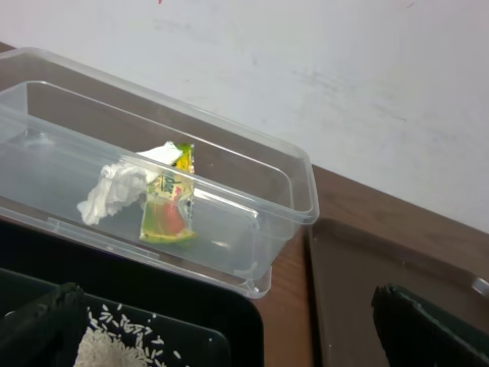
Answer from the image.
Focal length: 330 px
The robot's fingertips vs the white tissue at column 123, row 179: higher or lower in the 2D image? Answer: The robot's fingertips are lower in the 2D image.
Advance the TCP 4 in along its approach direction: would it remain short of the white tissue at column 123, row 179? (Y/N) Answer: Y
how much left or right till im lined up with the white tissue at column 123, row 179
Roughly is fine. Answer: The TCP must translate sideways to align with the white tissue at column 123, row 179, by 3 in left.
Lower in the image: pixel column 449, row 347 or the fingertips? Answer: Pixel column 449, row 347 is lower in the image.
